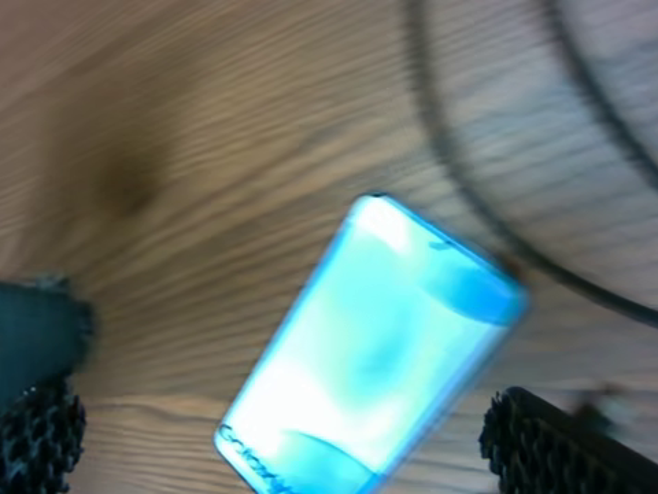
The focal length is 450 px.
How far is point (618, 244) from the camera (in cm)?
15.4
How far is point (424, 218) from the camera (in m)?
0.184
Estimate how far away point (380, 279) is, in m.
0.187
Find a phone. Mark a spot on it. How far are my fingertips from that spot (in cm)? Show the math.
Where the fingertips would meet: pixel (293, 408), depth ~ 9.5 cm
Phone: pixel (406, 309), depth ~ 18.2 cm
Ahead = object depth - fingertip depth = 18.2 - 9.5 = 8.7 cm
Right of the fingertips ~ 4.6 cm
Down from the fingertips ~ -0.9 cm
Total distance = sqrt(ahead**2 + right**2 + down**2) = sqrt(8.7**2 + 4.6**2 + (-0.9)**2) = 9.9 cm
